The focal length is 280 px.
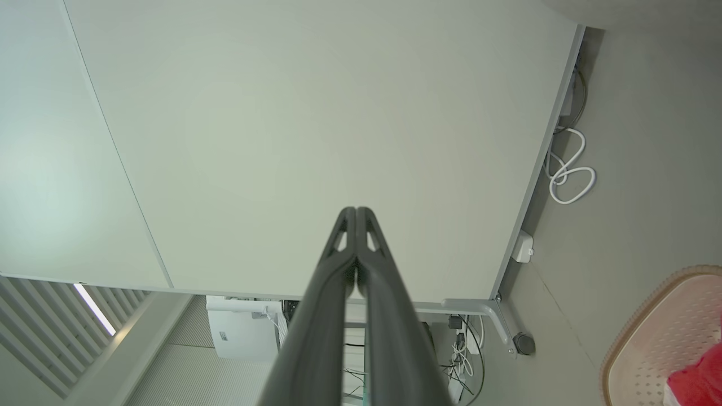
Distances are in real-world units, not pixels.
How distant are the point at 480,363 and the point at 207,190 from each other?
1320 mm

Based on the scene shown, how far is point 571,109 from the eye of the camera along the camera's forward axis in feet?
2.270

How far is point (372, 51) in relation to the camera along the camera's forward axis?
2.010 feet

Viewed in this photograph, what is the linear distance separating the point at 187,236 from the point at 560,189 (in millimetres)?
1128

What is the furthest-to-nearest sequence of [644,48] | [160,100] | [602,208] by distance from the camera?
[160,100] → [602,208] → [644,48]

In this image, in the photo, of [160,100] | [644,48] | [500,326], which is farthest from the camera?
[500,326]

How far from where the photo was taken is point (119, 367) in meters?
2.564

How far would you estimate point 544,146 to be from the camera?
704mm

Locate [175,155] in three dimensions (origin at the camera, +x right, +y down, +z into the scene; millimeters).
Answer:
(-496, -126, 748)

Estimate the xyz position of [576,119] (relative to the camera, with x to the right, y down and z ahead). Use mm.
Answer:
(555, -209, 681)

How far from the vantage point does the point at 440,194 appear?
31.01 inches

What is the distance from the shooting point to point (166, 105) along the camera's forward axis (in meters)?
0.680

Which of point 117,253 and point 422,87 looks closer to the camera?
point 422,87

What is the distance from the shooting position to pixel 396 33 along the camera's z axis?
59.4 cm

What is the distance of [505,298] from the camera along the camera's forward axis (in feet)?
3.376

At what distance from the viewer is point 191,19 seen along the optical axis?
585 millimetres

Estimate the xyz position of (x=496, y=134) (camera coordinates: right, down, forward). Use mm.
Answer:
(351, -170, 695)

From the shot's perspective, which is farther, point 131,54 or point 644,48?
point 131,54

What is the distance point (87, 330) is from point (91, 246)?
106.65 inches

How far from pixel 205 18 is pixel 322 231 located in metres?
0.608

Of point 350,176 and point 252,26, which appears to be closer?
point 252,26

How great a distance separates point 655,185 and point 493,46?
1.366 ft

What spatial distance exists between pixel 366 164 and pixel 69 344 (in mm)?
3407
